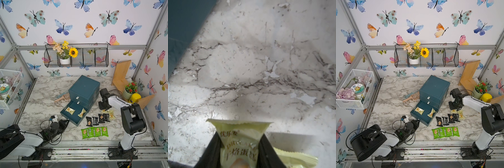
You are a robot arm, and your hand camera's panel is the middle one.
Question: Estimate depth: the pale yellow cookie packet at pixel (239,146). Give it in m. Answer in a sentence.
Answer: The pale yellow cookie packet at pixel (239,146) lies at roughly 0.076 m from the camera.

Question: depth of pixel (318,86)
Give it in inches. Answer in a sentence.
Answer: The range from the camera to pixel (318,86) is 5.1 in.

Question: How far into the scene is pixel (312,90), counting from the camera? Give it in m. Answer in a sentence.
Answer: Along the camera's viewing axis, pixel (312,90) is 0.129 m out.

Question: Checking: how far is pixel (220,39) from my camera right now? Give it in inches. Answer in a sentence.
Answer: In this image, the depth of pixel (220,39) is roughly 4.0 in.

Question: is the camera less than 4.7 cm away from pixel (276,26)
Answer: No.

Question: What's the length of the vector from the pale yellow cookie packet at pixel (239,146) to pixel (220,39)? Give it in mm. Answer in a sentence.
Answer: The straight-line distance between the pale yellow cookie packet at pixel (239,146) and pixel (220,39) is 102 mm.

